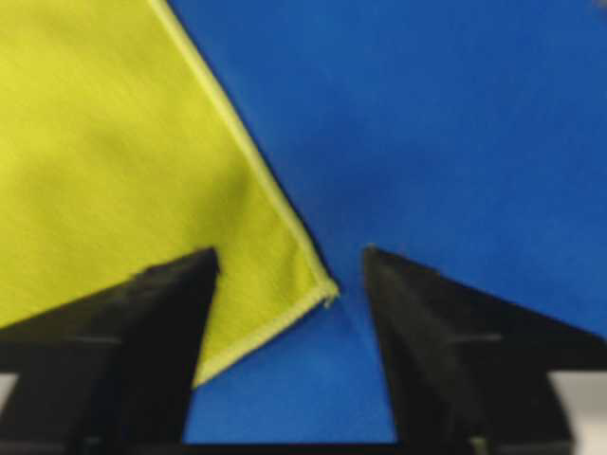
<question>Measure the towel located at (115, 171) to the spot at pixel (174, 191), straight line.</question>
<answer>2.6 centimetres</answer>
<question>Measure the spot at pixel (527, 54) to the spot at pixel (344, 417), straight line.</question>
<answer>18.0 centimetres</answer>
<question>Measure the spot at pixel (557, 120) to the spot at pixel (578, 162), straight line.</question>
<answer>2.1 centimetres</answer>
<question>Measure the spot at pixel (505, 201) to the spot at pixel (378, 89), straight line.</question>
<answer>7.3 centimetres</answer>
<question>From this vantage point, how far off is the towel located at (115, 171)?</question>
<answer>25.4 centimetres</answer>
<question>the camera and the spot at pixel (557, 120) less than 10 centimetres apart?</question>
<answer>nope</answer>
